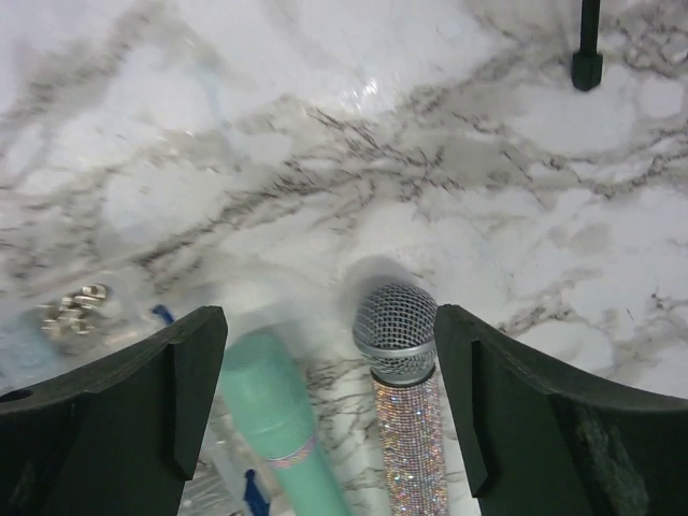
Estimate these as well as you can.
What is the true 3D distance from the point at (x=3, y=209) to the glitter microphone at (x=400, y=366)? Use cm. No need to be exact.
22
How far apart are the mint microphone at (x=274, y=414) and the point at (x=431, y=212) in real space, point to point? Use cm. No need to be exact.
14
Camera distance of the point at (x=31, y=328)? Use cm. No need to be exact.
23
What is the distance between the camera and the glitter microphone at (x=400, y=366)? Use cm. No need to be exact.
22
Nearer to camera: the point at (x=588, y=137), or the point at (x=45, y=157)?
point at (x=45, y=157)
